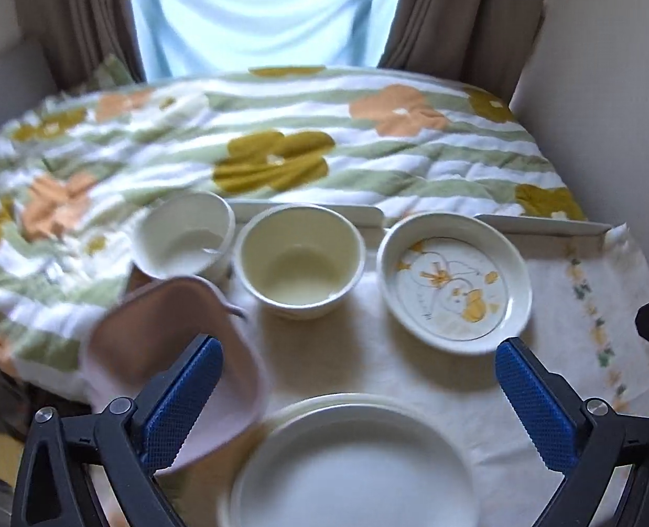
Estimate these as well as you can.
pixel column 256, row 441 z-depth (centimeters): 21.7
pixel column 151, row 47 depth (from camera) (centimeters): 108.7
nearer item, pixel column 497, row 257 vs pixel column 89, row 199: pixel column 497, row 257
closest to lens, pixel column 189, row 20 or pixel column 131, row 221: pixel column 131, row 221
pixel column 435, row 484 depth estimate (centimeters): 21.0
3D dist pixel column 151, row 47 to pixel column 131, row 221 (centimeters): 107.1
